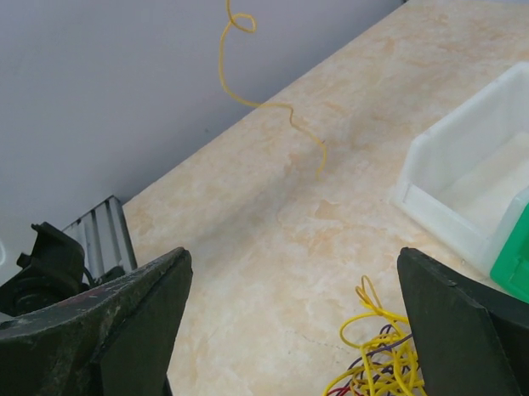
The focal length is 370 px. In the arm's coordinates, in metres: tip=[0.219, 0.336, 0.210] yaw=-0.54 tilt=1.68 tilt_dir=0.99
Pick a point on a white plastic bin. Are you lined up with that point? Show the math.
White plastic bin: at (495, 152)
Where the gripper would land, going straight down: below the image
Error right in the image ≈ 0.153 m
Error up in the image ≈ 0.229 m
Image right, in the arm's axes = (cos(yaw), sin(yaw)) = (cos(-0.54), sin(-0.54)) = (0.858, -0.514)
Image up, in the arm's axes = (-sin(yaw), cos(yaw)) = (0.514, 0.858)
Move = error right × image right + error up × image up = 0.153 × (0.858, -0.514) + 0.229 × (0.514, 0.858) = (0.249, 0.118) m
New position = tip + move = (0.219, 0.336) + (0.249, 0.118) = (0.468, 0.454) m
Distance to move = √(0.249² + 0.118²) = 0.276 m
Lined up (within 0.02 m)? 0.276 ≥ 0.02, so no
